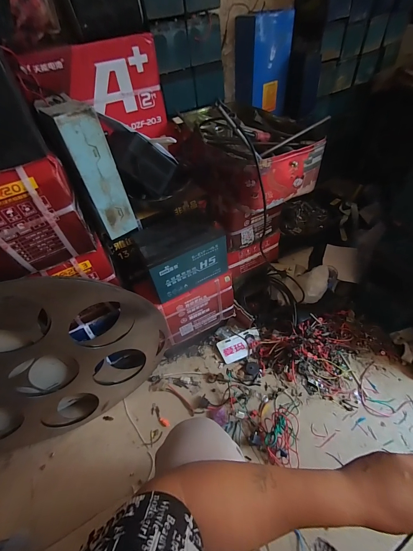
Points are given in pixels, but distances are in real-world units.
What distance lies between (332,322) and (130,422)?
2.508 ft

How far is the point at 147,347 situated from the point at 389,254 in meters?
0.81

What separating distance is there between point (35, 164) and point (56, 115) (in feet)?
0.31

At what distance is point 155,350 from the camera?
82.6 centimetres

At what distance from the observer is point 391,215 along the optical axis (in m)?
0.78

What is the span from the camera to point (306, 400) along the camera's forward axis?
0.82 meters

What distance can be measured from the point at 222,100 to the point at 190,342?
0.81 meters

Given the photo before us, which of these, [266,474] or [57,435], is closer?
[266,474]

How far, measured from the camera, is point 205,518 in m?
0.28

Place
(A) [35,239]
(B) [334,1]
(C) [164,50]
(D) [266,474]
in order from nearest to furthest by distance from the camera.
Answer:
(D) [266,474] < (A) [35,239] < (C) [164,50] < (B) [334,1]

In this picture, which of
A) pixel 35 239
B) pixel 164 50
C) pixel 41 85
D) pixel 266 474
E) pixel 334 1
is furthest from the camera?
pixel 334 1

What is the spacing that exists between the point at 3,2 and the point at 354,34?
1.00m

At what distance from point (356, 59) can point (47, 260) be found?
3.895 feet

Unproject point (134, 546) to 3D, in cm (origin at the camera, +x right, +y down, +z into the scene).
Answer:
(-5.9, 22.5, 21.7)

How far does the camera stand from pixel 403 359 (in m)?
0.85

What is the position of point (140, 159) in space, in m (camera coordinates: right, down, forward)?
(-0.139, -0.244, 0.547)

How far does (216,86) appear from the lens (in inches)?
29.98

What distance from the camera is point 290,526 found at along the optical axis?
284 millimetres

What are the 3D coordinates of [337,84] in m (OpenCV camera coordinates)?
(0.478, -0.696, 0.952)

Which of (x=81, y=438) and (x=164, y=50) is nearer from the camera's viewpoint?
(x=164, y=50)

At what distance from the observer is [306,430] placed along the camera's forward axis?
2.449 feet

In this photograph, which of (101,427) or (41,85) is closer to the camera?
(41,85)

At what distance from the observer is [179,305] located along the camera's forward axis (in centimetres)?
75.9
